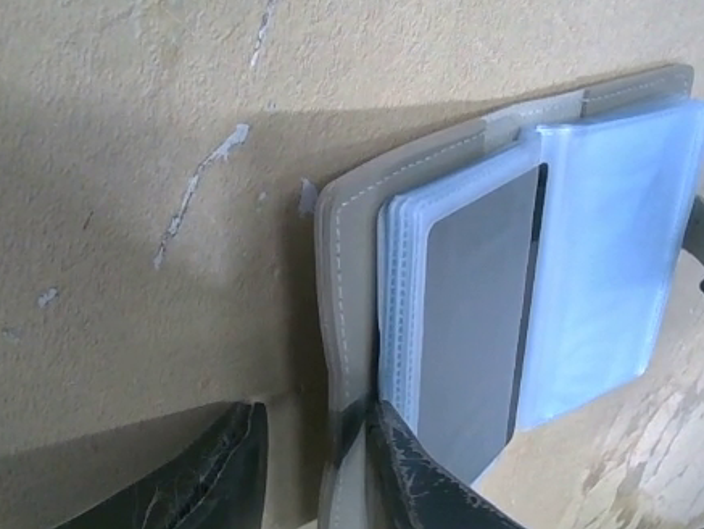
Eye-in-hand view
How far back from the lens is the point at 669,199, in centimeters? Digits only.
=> 21.0
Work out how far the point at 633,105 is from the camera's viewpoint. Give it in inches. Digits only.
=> 8.0
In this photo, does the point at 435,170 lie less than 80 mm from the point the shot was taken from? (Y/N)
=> N
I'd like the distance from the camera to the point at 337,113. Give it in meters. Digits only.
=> 0.139
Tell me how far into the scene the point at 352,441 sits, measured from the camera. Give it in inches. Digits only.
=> 6.1
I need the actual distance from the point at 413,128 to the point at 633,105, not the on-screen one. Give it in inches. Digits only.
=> 3.4
